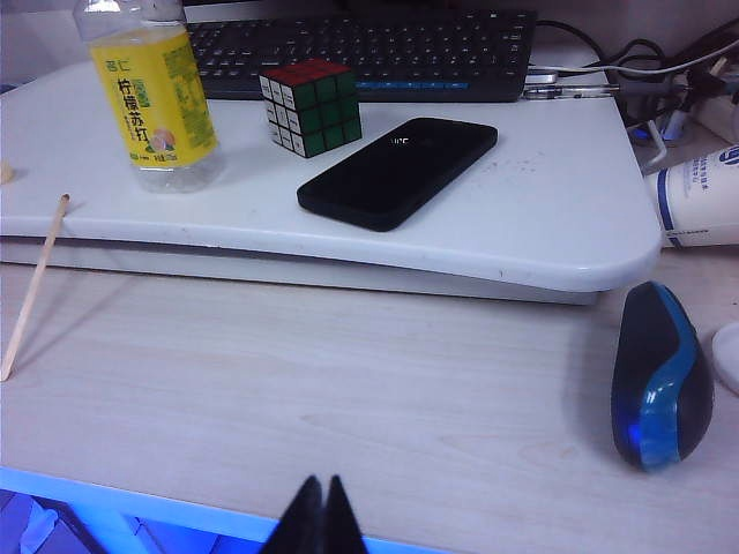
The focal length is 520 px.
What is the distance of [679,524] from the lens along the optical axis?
0.226 meters

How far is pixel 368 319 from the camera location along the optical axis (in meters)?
0.353

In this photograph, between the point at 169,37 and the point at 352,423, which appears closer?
the point at 352,423

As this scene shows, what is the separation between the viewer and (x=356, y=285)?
36.7 cm

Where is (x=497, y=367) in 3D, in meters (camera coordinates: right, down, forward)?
(0.071, 0.054, 0.308)

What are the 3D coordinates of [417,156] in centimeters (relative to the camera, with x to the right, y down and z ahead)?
(3.1, -8.9, 39.1)

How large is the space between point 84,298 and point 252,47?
0.359 meters

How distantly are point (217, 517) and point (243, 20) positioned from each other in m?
0.597

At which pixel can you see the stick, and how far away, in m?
[32,286], 0.373 m

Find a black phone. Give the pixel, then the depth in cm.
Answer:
(398, 170), 37.4 cm

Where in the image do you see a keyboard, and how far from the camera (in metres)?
(370,46), 0.563 metres

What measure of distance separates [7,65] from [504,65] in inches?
32.35

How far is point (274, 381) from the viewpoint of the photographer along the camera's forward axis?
31.5cm

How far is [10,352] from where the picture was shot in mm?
350

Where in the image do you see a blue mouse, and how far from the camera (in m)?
[657, 375], 0.224 m

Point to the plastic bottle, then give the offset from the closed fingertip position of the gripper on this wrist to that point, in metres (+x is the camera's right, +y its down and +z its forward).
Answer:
(149,92), offset (-0.143, -0.160, 0.259)

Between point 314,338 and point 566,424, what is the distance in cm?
15.9

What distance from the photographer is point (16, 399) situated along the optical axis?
0.322m

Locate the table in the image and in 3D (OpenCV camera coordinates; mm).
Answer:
(348, 392), at (-16, 68, 302)

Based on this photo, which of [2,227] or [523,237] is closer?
[523,237]

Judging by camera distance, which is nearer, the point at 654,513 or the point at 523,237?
the point at 654,513

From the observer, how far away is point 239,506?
0.252m

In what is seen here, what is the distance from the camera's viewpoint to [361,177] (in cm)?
37.0
